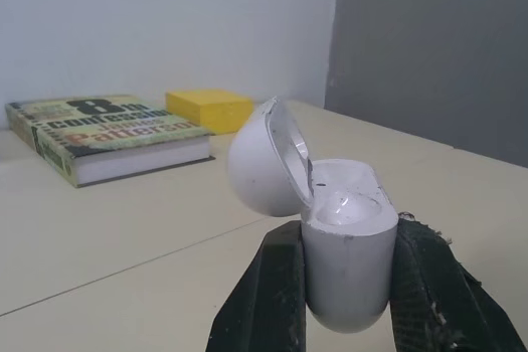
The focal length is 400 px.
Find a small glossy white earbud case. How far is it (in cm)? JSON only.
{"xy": [349, 217], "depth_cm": 7.9}
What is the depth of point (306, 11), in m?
0.818
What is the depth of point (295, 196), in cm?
7.8
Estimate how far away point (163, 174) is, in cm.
43.5
